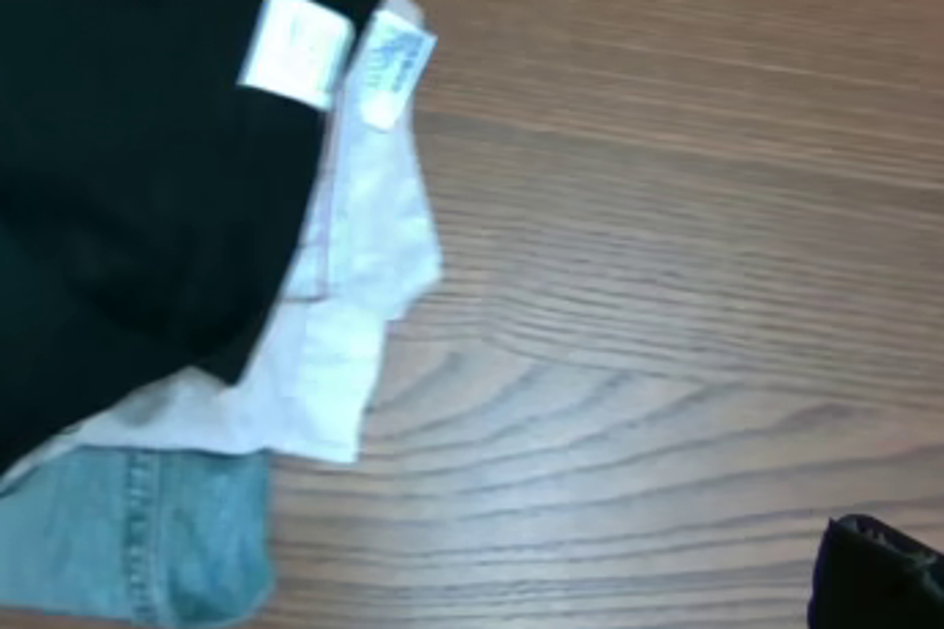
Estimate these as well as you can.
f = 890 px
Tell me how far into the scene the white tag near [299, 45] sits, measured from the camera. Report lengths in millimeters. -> Roughly 232 mm.
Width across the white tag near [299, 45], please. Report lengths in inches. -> About 0.9 in across.
